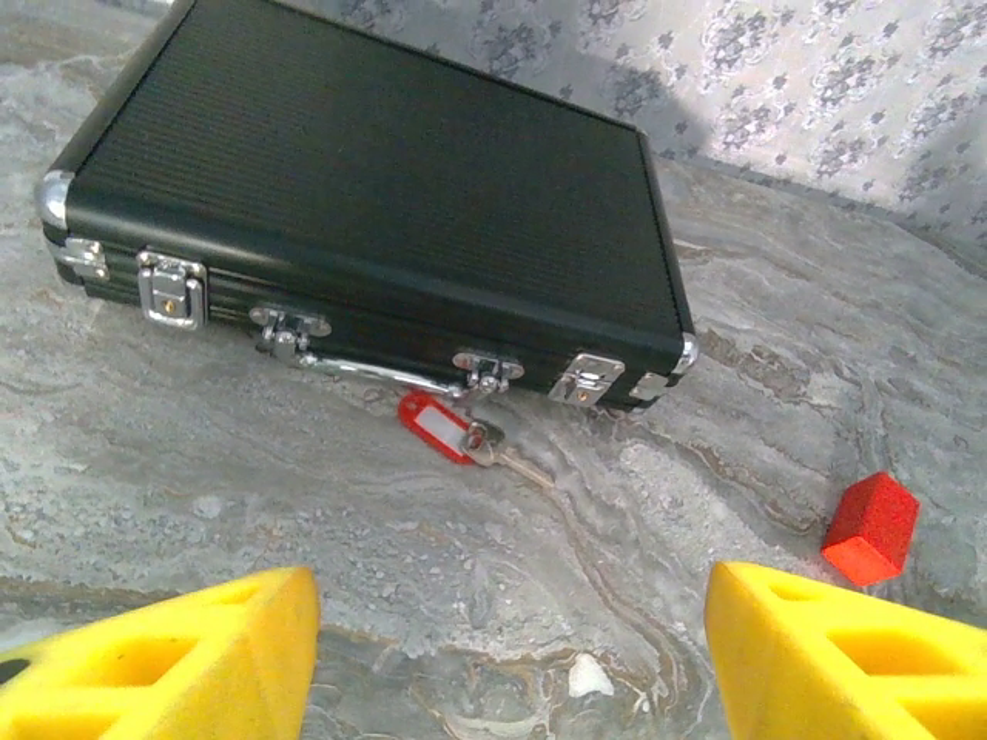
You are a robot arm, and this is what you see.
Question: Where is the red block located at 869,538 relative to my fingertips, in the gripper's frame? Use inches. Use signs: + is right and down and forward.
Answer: (+8, +6, +8)

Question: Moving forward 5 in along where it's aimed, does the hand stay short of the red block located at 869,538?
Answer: yes

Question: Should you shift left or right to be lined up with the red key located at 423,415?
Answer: left

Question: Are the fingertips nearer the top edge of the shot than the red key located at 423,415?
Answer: no

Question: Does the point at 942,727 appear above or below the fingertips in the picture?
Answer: below

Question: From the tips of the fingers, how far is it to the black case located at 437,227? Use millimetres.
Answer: 225

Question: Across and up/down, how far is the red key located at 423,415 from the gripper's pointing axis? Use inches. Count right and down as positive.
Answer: (-2, +3)

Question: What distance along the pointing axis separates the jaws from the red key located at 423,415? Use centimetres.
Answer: 20

